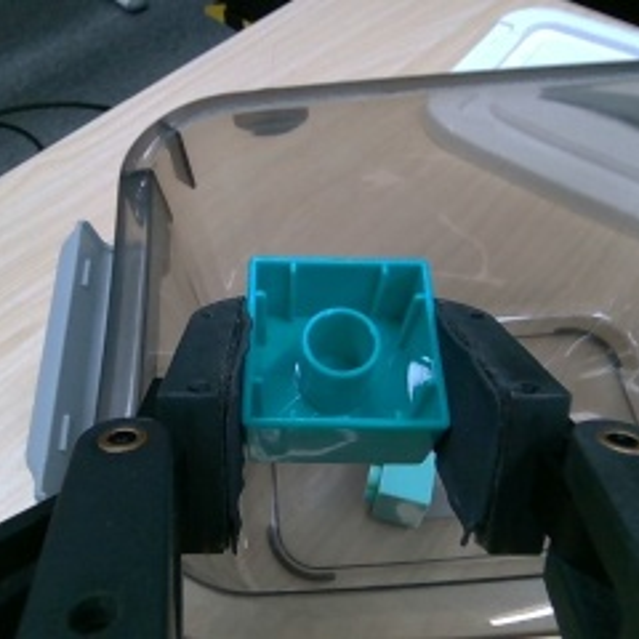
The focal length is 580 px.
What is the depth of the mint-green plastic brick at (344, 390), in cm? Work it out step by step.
Real span ≈ 3.7 cm
Endpoints: (344, 259), (344, 461)
Span in the image = 461 − 259 = 202 px
Depth = focal length × real span ÷ span in the image = 580 × 3.7 ÷ 202 = 10.6 cm
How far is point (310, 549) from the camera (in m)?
0.234
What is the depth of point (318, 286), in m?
0.111
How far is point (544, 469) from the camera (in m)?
0.075
